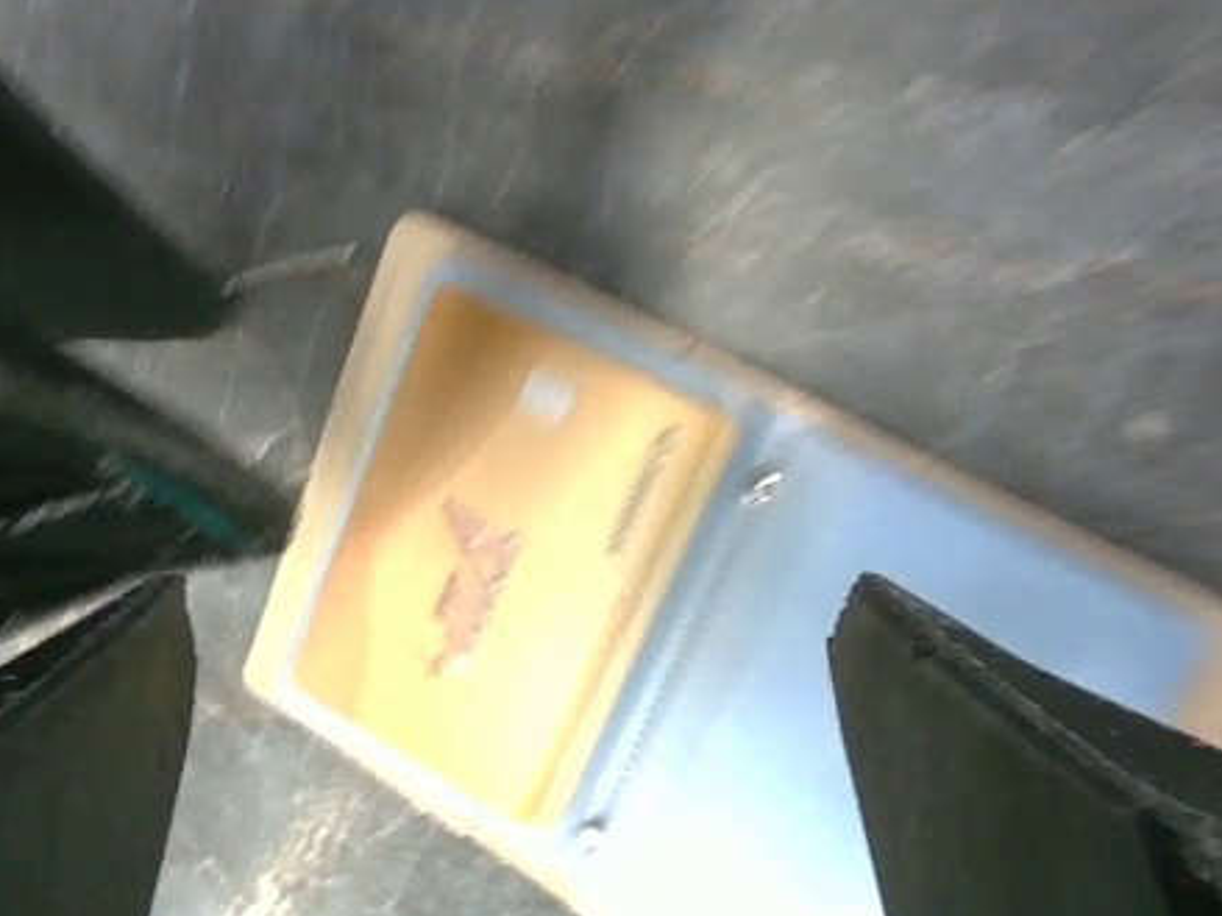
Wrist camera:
The real-world width of the orange-gold VIP credit card at (544, 460) is close to 58mm.
